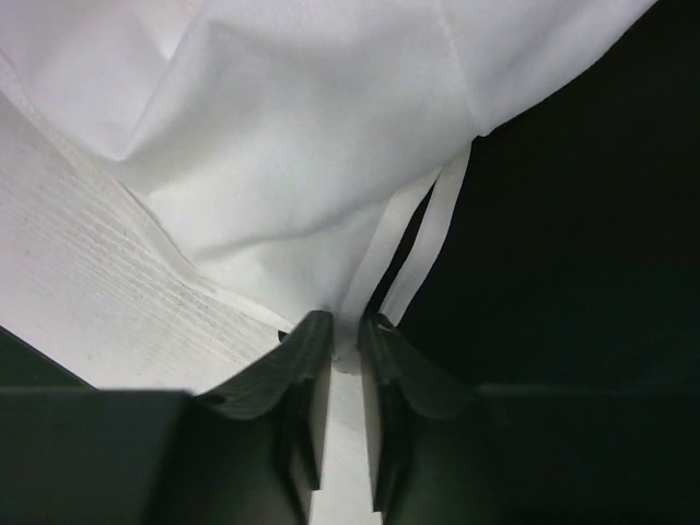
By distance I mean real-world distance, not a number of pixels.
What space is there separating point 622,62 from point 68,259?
204 mm

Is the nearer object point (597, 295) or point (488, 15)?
point (488, 15)

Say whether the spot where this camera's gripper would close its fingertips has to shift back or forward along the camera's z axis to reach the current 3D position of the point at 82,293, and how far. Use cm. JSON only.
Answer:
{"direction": "forward", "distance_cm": 3.8}

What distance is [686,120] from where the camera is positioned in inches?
3.85

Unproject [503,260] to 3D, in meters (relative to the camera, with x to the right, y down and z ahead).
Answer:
(0.048, 0.000, 0.132)

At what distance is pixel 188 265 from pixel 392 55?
0.107m

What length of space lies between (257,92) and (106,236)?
101 millimetres

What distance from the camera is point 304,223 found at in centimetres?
13.4

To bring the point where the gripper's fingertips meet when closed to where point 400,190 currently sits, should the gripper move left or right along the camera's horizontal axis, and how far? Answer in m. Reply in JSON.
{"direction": "right", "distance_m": 0.019}

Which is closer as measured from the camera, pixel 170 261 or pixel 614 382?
pixel 614 382

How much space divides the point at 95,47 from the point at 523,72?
4.81 inches

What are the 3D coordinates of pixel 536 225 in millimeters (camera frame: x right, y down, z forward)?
(54, -10, 124)

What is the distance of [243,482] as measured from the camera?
4.4cm

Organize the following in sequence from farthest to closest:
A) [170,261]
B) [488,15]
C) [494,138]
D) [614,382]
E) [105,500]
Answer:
1. [170,261]
2. [614,382]
3. [494,138]
4. [488,15]
5. [105,500]

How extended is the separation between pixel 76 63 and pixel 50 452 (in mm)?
138

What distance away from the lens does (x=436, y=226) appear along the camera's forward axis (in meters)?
0.132

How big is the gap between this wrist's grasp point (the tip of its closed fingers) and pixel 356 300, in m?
0.008

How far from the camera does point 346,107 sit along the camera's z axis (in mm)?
108

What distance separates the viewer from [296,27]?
0.306 ft

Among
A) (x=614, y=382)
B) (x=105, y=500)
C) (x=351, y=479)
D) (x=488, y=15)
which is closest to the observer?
(x=105, y=500)

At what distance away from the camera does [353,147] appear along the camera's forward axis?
0.115 meters

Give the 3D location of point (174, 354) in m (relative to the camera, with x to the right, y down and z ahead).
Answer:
(-0.078, 0.042, 0.193)

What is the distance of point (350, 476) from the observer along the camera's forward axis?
20.7cm

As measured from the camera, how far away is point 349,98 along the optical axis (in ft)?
0.347

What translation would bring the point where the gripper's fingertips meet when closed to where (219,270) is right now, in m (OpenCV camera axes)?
(-0.044, -0.015, 0.008)

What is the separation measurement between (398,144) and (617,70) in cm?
5.3

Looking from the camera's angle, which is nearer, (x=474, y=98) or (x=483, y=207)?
(x=474, y=98)
